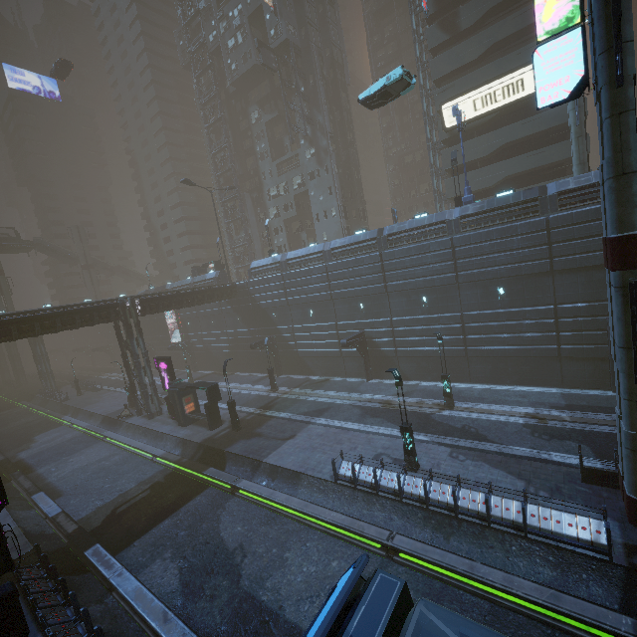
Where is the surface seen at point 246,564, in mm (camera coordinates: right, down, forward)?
(-3161, 10792, 13953)

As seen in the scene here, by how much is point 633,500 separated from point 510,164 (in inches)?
1183

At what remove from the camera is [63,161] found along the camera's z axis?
76875mm

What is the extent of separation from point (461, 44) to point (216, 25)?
122 ft

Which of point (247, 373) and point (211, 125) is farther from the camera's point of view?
point (211, 125)

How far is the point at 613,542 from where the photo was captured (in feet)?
35.6

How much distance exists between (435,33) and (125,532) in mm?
48660

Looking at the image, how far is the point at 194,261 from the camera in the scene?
69812 mm

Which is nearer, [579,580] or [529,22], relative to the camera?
[579,580]

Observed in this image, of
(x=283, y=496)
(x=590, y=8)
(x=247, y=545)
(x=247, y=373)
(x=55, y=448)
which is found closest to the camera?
(x=590, y=8)

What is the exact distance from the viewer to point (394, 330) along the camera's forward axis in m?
28.9

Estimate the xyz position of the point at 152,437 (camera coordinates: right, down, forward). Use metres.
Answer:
(-14.72, 10.56, 28.28)

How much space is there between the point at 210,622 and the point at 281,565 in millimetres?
3091

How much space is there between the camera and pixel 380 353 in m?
30.2

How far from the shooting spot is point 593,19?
32.1 ft

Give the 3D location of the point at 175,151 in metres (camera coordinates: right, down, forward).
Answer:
(-29.88, -34.87, 66.62)

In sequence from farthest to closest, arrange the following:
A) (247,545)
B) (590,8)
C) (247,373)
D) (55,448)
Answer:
(247,373)
(55,448)
(247,545)
(590,8)

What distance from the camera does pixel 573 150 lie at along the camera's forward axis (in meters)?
21.6

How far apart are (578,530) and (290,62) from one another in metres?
53.9

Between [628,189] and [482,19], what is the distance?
1288 inches

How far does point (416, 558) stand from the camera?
41.0 ft

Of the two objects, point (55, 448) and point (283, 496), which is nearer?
point (283, 496)

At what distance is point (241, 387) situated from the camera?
3641cm
